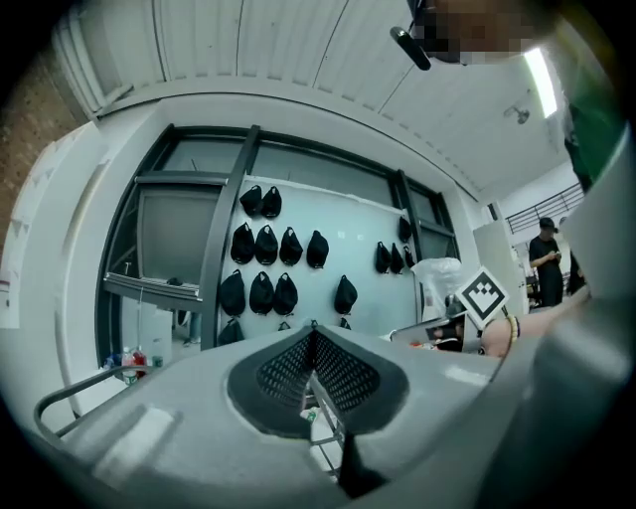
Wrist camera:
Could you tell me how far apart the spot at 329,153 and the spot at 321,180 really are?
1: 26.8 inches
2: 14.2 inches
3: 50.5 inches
2
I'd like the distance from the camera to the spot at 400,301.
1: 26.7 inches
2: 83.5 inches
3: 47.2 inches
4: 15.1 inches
3
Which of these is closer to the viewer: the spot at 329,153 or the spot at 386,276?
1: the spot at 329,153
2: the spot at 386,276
2
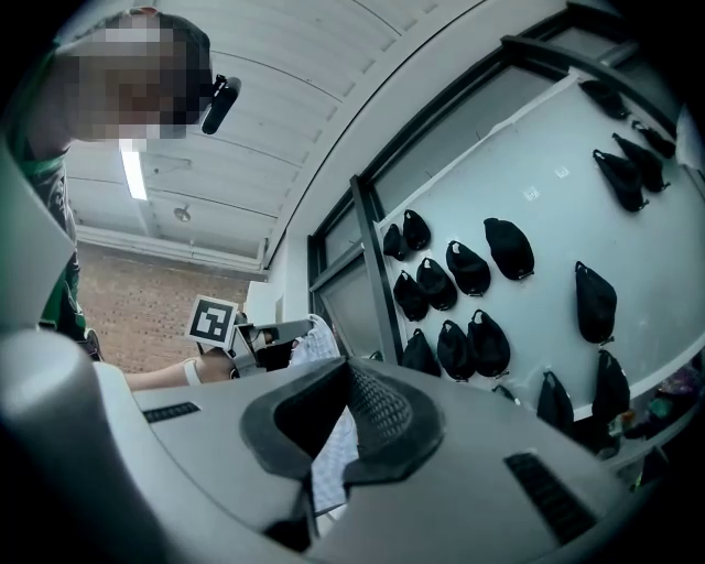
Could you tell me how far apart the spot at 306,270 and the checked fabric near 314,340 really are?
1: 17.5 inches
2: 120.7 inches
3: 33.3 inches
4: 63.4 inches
4
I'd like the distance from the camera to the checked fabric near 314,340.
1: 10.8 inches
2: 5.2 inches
1
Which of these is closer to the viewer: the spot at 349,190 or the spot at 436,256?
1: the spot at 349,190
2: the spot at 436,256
2
